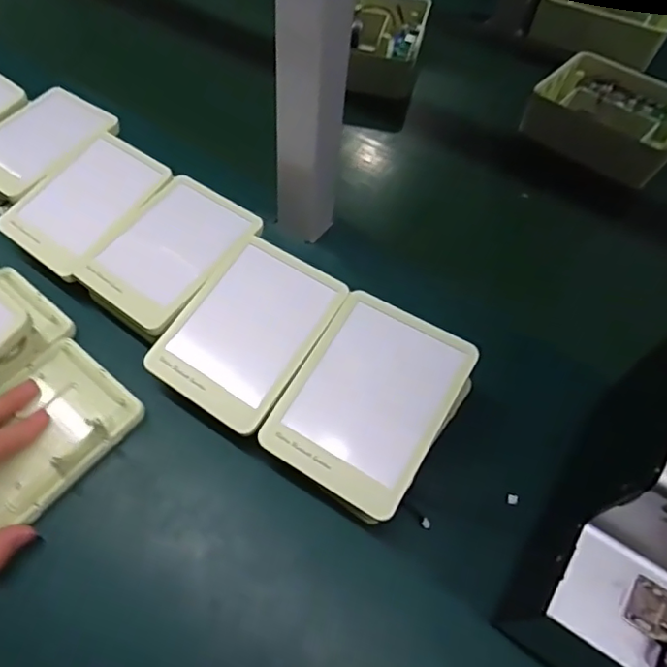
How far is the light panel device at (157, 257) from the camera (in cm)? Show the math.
Edge pixels: (109, 310), (223, 196)
True size: about 13.2 cm
Size in pixels = sqrt((223 - 109)^2 + (310 - 196)^2) = 161 px
Focal length: about 550 px
Depth = focal length * true size / size in pixels = 550 * 13.2 / 161 = 45.1 cm
